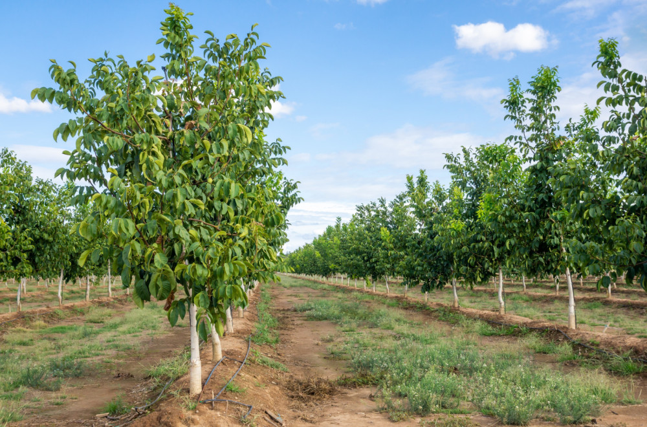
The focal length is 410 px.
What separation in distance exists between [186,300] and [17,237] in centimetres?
1678

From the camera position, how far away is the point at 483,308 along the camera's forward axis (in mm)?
24422

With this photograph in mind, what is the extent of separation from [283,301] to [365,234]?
8.95 m

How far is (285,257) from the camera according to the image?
13.0m

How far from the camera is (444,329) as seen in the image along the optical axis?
1570 cm

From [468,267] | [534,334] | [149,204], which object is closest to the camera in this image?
[149,204]

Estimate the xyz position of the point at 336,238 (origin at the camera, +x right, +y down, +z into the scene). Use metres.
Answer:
(1.51, 2.84, 46.41)

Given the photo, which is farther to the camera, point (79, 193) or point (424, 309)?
point (424, 309)

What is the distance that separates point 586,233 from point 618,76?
125 inches

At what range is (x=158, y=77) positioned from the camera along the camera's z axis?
5.61m

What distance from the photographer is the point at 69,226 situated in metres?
22.7

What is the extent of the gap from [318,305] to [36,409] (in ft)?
60.6

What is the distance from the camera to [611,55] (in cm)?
817

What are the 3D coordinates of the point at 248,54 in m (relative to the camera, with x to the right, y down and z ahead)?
(-1.12, -2.37, 6.09)

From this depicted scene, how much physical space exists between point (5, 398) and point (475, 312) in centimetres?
1797

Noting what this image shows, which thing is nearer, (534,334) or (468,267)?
(534,334)

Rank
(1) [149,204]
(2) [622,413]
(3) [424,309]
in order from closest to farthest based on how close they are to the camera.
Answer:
1. (1) [149,204]
2. (2) [622,413]
3. (3) [424,309]

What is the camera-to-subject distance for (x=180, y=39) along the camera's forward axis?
19.2 feet

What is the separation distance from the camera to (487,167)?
17.9 meters

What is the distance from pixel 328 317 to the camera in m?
21.0

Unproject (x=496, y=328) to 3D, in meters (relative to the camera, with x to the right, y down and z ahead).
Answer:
(6.61, 4.41, 15.56)

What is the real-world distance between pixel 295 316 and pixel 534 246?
1443 cm

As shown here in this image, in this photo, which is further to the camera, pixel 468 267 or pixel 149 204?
pixel 468 267
